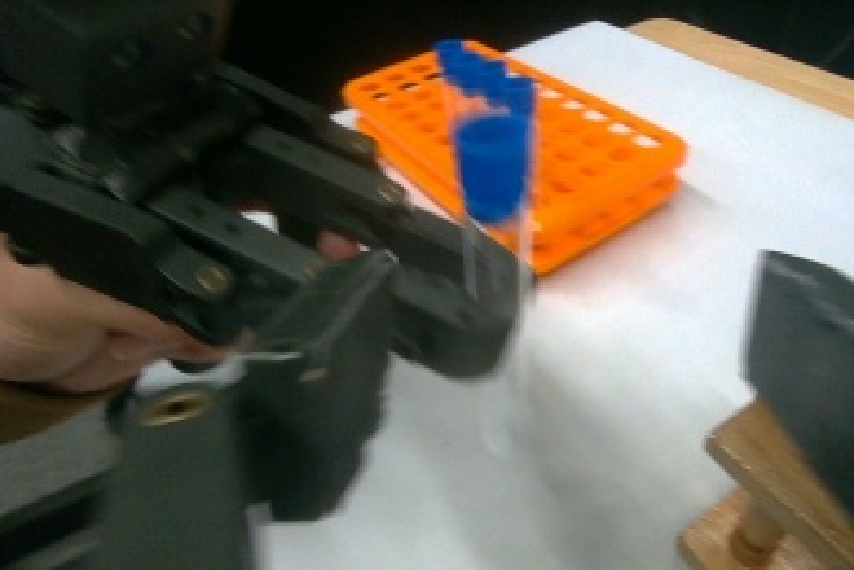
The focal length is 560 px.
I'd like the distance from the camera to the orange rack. From the lens, the orange rack is about 32.4 cm away.
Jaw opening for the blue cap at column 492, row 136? The width of the blue cap at column 492, row 136 is 1.3 cm.
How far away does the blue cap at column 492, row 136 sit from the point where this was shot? The blue cap at column 492, row 136 lies at roughly 10.9 cm from the camera.
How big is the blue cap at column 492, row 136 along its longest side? The maximum extent of the blue cap at column 492, row 136 is roughly 2.2 cm.
